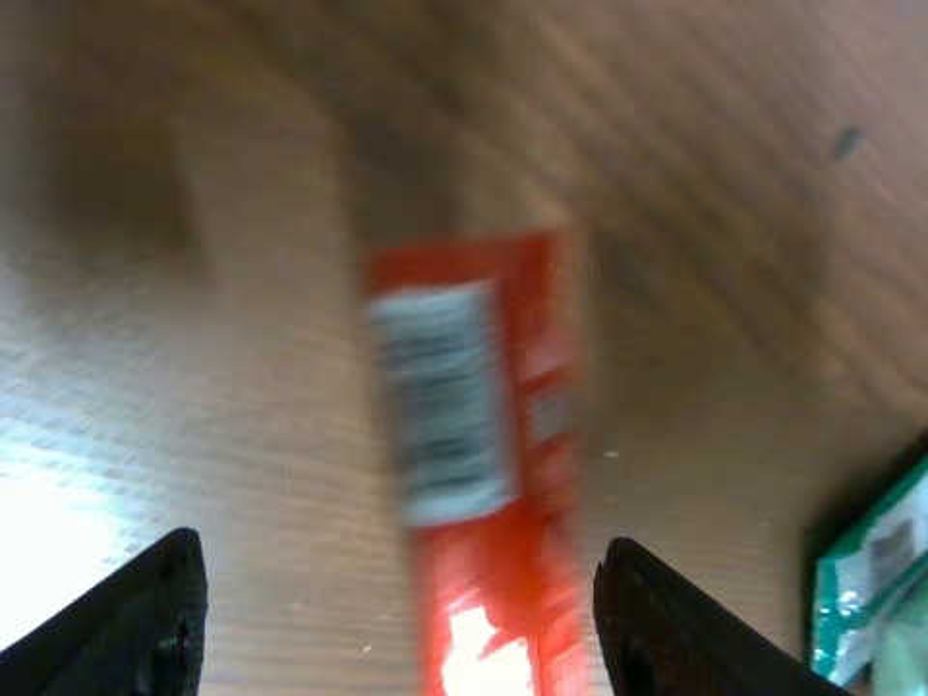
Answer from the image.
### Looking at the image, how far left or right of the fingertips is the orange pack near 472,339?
Probably 0.7 inches to the right.

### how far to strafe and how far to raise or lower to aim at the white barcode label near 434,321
Approximately 0.3 inches to the right and 0.2 inches up.

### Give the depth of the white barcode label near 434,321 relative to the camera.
About 6.7 inches.

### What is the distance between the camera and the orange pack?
It's about 7.0 inches away.

